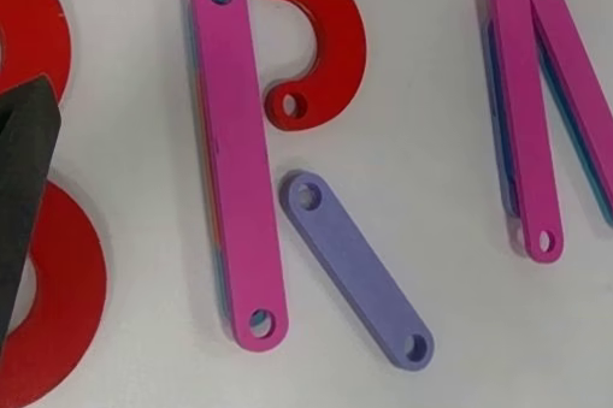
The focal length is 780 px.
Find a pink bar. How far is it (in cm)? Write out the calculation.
Position in the image: (225, 43)
Edge pixels: (208, 162), (267, 155)
Size in the image = √((267 − 208)² + (162 − 155)²) = 59 px
Physical size ≈ 2.1 cm
Distance from the camera = focal length × physical size ÷ size in the image = 780 × 2.1 ÷ 59 = 27.8 cm
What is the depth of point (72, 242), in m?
0.236
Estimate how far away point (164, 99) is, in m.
0.265
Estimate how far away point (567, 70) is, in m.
0.351
